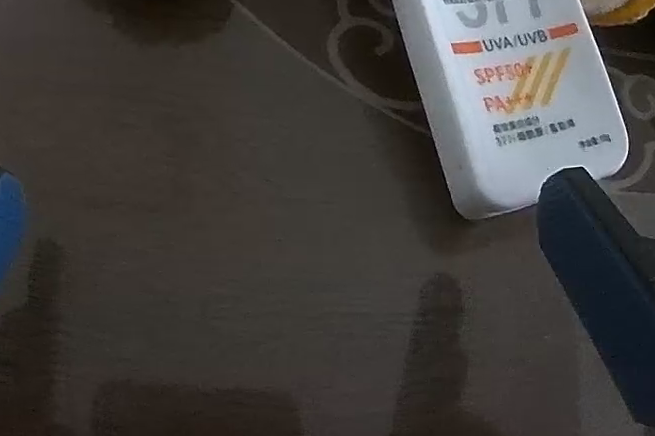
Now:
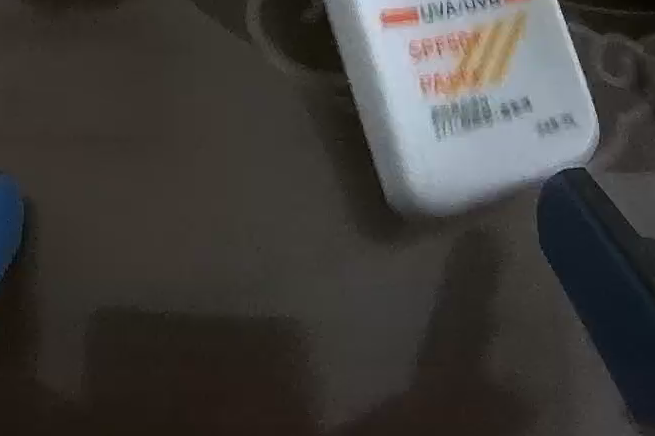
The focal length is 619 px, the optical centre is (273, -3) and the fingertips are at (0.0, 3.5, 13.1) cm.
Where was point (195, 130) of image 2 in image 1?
[284, 143]
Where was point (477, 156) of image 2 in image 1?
[530, 164]
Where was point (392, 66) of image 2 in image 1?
[461, 87]
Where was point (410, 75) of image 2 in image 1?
[476, 95]
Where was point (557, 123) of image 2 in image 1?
[596, 140]
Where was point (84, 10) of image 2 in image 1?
[173, 40]
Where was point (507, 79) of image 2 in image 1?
[554, 102]
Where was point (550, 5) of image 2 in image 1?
[589, 42]
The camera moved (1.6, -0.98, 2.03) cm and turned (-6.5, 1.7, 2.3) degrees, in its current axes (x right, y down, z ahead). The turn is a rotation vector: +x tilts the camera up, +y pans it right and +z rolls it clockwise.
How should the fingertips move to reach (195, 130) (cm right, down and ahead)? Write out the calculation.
Same point in image 1: (284, 143)
Lens distortion: small
Corrected for the turn = (284, 143) rotated by (6.5, -1.7, -2.3) degrees = (270, 70)
Parallax in x = 270 - 195 = 75 px
Pixels from centre = 270 - 273 = -3 px
Depth = (focal length · move right - pixels from centre · move ahead) / parallax = (619 · 1.6 - (-3) · 2.03) / 75 = (990.4 - (-6.09)) / 75 = 996.49 / 75 = 13.3 cm
Right of the camera = (x - centre x) · depth / focal length = (195 - 273) · 13.3 / 619 = -1.7 cm
Down from the camera = (y - centre y) · depth / focal length = (130 - (-3)) · 13.3 / 619 = 2.9 cm
Offset = (right, down, depth) - fingertips = (-1.7, 2.9, 13.3) - (0.0, 3.5, 13.1) = (-1.7, -0.6, 0.2) cm
Between the fingers? yes
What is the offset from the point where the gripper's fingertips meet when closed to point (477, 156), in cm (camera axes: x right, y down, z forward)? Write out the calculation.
Same point in image 1: (530, 164)
Lens distortion: too large to triangulate
Depth by eye ≈ 11.1 cm
Right of the camera ≈ 3.9 cm
Down from the camera ≈ 3.0 cm
Offset = (right, down, depth) - fingertips = (3.9, 3.0, 11.1) - (0.0, 3.5, 13.1) = (3.9, -0.5, -2.0) cm
Between the fingers? maybe
